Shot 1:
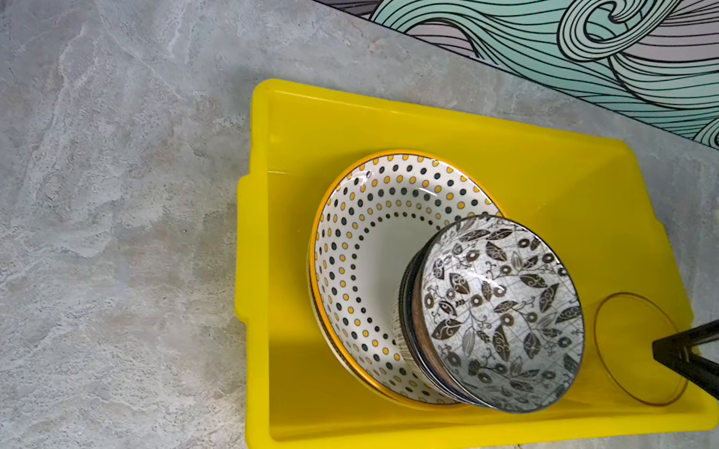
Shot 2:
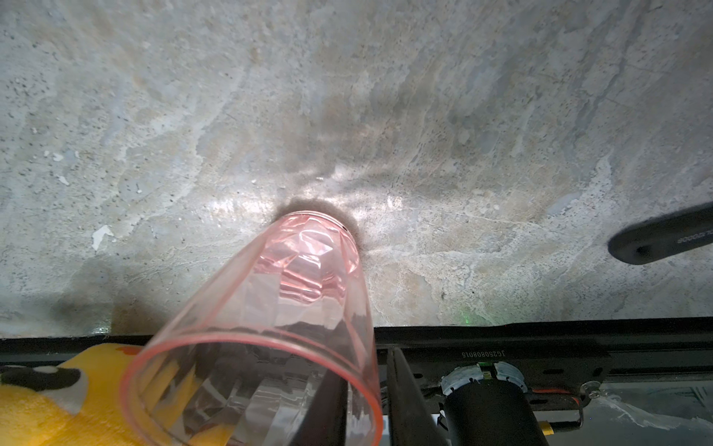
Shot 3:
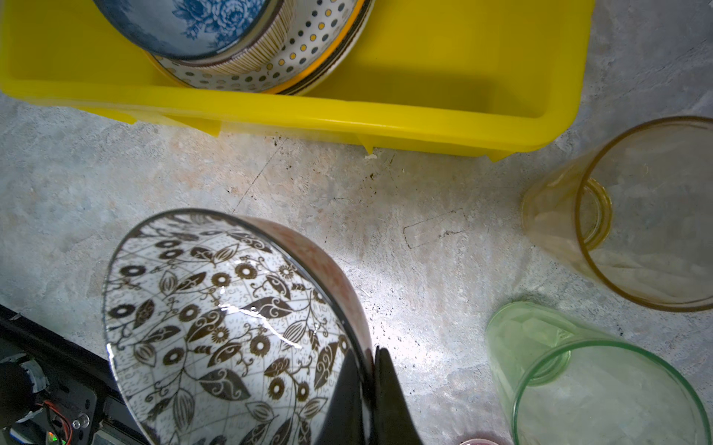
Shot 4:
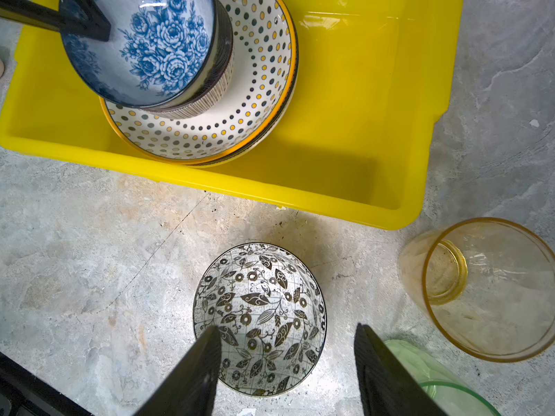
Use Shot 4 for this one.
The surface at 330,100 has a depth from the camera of 263 millimetres.
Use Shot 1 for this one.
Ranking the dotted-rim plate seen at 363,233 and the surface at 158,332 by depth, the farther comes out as the dotted-rim plate seen at 363,233.
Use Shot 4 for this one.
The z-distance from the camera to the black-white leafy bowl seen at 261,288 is 253 millimetres.
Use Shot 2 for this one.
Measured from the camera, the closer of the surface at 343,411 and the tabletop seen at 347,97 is the surface at 343,411.
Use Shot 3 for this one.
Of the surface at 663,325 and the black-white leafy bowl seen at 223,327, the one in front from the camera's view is the black-white leafy bowl seen at 223,327.
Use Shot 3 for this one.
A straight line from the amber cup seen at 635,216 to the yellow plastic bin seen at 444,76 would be 180 millimetres long.
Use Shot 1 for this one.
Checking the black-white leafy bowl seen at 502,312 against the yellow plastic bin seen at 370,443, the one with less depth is the yellow plastic bin.
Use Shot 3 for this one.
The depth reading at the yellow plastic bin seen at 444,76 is 211 millimetres.
